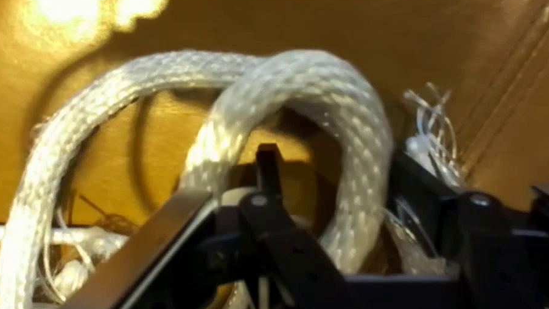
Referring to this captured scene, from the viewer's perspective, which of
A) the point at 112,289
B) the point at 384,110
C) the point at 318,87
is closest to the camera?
the point at 112,289

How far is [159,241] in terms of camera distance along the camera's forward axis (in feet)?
0.350

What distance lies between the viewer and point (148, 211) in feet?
0.582

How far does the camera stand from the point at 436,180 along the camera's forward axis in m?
0.145

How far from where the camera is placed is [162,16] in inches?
6.67

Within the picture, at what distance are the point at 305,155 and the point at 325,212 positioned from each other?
24mm

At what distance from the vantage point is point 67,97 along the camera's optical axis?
17.2 centimetres

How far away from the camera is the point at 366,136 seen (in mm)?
157

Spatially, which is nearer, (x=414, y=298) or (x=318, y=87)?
(x=414, y=298)

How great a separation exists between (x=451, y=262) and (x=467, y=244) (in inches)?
1.42

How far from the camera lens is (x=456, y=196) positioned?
5.28 inches

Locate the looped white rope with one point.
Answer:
(304, 70)

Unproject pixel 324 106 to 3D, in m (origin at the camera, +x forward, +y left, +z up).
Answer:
(0.158, -0.017, 0.017)

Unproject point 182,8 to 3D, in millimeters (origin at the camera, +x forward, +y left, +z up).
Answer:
(169, 36, 57)

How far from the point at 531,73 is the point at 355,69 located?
0.214 feet

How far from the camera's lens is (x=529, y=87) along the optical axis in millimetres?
171

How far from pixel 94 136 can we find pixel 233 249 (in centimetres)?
9.0

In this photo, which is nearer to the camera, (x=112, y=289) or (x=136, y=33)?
(x=112, y=289)
